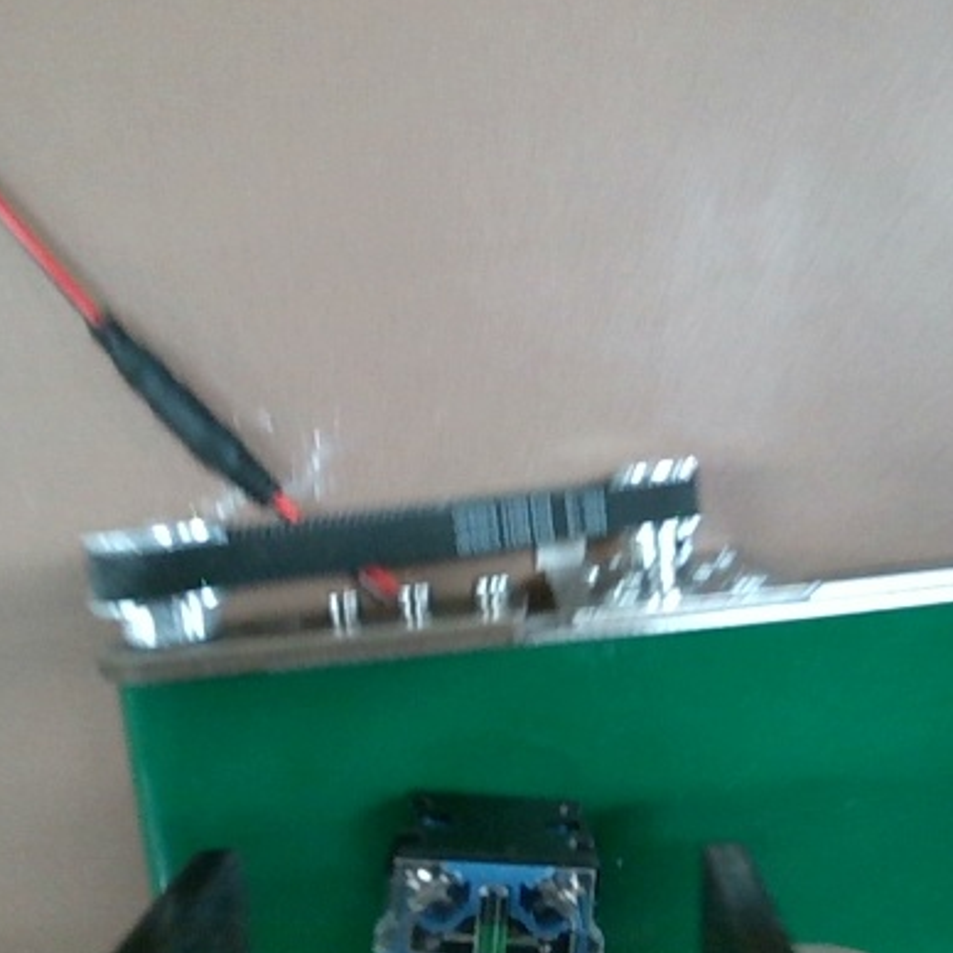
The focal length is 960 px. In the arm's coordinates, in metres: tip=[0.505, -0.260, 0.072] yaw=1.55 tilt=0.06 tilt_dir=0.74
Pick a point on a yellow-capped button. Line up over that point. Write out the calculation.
Yellow-capped button: at (490, 929)
Spot straight below the gripper: (473, 881)
Error right in the image ≈ 0.003 m
Error up in the image ≈ -0.006 m
Image right, in the arm's axes = (cos(yaw), sin(yaw)) = (cos(1.55), sin(1.55)) = (0.021, 1.000)
Image up, in the arm's axes = (-sin(yaw), cos(yaw)) = (-1.000, 0.021)
Move = error right × image right + error up × image up = 0.003 × (0.021, 1.000) + (-0.006) × (-1.000, 0.021) = (0.006, 0.003) m
New position = tip + move = (0.505, -0.260) + (0.006, 0.003) = (0.511, -0.257) m
Length of the move = √(0.006² + 0.003²) = 0.007 m
Already lined up (within 0.02 m)? 0.007 < 0.02, so yes
